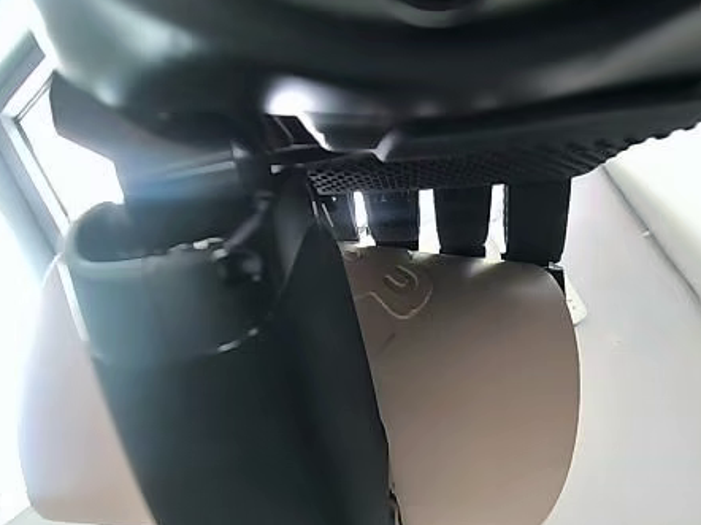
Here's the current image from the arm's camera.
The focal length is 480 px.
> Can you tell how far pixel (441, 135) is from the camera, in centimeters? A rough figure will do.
5
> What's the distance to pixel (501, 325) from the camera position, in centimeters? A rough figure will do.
10
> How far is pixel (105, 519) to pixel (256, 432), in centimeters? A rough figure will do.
7
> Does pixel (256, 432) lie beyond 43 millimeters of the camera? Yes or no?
Yes.
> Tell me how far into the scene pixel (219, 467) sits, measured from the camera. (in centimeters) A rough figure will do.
6
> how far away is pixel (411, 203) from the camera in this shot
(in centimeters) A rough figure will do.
12
